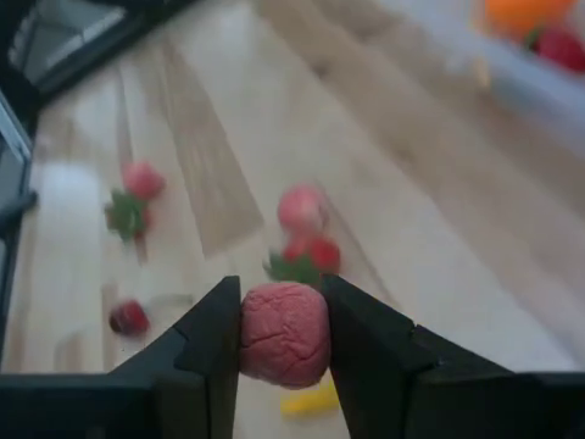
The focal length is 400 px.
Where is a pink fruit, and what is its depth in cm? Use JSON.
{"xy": [141, 178], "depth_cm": 31.6}
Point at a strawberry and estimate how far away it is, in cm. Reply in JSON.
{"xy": [553, 43], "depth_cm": 19.9}
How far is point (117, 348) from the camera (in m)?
0.259
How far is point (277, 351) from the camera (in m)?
0.090
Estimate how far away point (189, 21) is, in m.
0.504
